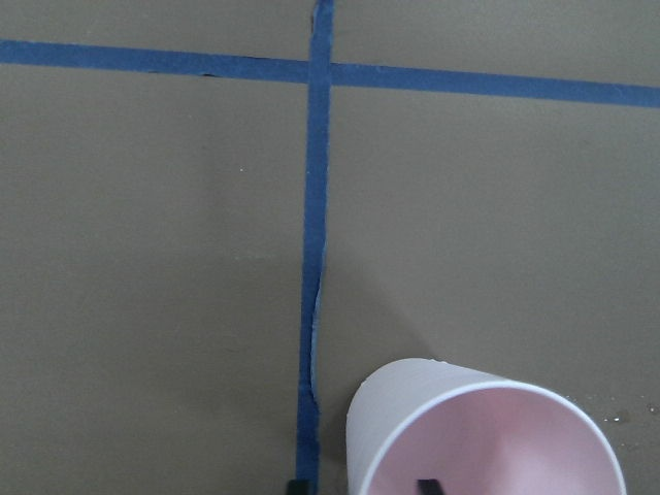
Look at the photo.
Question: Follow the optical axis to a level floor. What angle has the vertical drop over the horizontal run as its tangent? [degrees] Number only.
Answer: 84

